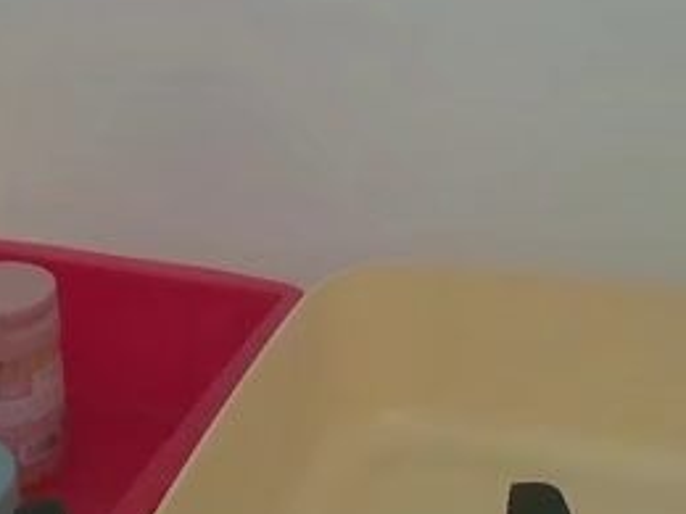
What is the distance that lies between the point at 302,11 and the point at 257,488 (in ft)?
0.737

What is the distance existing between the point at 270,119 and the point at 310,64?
0.111 ft

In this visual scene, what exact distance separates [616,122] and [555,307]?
3.49 inches

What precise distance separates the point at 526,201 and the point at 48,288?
221mm

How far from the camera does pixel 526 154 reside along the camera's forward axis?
478 millimetres

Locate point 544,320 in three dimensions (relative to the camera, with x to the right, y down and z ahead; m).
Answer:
(0.082, 0.027, 0.439)

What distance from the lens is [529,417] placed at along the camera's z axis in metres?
0.451

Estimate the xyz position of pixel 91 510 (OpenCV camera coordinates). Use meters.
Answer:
(-0.098, 0.098, 0.392)

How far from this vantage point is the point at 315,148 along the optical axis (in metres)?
0.500

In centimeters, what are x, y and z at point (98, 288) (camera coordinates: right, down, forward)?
(-10.8, 1.4, 44.9)

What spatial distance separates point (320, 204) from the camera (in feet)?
1.679

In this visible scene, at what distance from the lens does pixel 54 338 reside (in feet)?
1.290

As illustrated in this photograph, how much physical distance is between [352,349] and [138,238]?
160mm

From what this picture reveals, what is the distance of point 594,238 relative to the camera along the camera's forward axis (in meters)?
0.485

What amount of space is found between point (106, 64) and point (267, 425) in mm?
228

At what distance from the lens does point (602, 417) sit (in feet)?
1.456

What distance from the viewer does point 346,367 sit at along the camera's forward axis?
439 millimetres

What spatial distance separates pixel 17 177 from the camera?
54.5cm
